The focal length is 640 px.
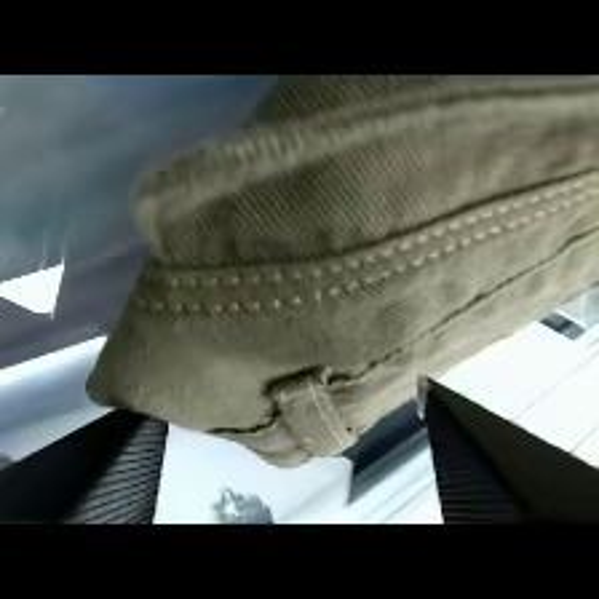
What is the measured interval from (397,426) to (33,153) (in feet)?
0.715

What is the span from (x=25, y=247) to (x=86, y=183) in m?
0.017

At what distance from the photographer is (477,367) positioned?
1.039 ft

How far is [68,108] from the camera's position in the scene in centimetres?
11.8

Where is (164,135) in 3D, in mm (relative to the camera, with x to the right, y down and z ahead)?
(-24, -36, 134)

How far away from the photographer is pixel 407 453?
319 millimetres

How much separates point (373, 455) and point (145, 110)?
0.685ft

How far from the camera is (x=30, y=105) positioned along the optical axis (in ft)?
0.371

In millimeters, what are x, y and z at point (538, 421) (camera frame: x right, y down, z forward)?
(174, 75, 430)

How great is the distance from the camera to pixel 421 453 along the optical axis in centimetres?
33.1

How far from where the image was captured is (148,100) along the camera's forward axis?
127 millimetres

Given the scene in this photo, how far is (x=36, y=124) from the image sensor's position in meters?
0.116

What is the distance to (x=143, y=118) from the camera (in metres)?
0.129

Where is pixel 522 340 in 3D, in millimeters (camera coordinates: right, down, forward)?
(129, 17, 340)

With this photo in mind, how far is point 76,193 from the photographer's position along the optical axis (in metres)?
0.127
